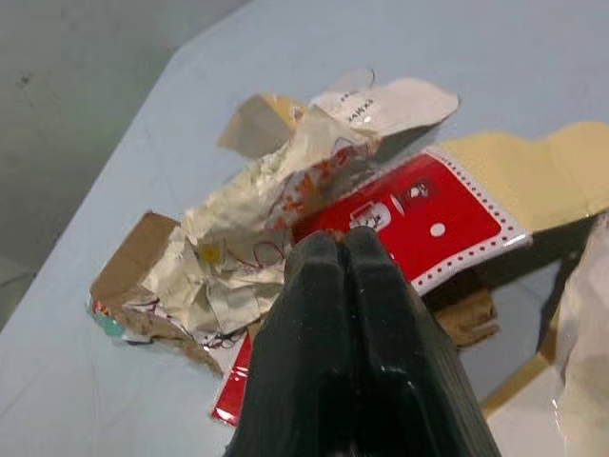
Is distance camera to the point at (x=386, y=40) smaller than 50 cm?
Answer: yes
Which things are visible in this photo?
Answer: Paper and cardboard scraps, a pale surface, and dark gripper fingers.
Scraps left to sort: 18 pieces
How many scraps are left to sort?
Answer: 18 pieces
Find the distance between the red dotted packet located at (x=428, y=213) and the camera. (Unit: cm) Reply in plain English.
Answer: Roughly 15.6 cm from the viewpoint.
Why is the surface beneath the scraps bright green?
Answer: It is not bright green; it is pale bluish-grey.
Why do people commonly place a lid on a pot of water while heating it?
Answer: A lid traps heat, so the water boils sooner.
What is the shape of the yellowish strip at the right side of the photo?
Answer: It is a long, flat band with a somewhat wavy upper edge.
